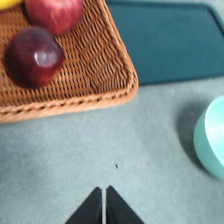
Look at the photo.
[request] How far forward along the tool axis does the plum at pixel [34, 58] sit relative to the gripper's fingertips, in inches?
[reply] It's 7.4 inches.
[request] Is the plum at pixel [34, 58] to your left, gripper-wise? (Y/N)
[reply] Y
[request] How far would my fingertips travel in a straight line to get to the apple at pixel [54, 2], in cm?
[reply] Distance is 26.6 centimeters.
